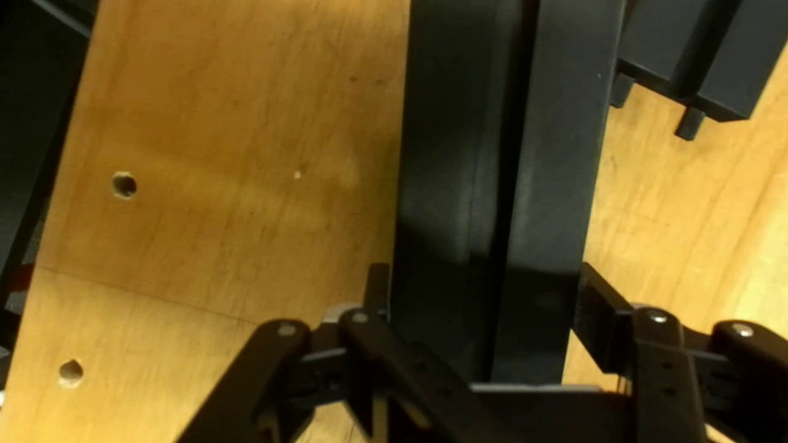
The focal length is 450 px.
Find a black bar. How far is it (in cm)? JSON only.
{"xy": [578, 28], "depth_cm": 12.2}
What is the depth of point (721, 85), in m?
0.172
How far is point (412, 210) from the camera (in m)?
0.135
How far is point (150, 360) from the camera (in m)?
0.189
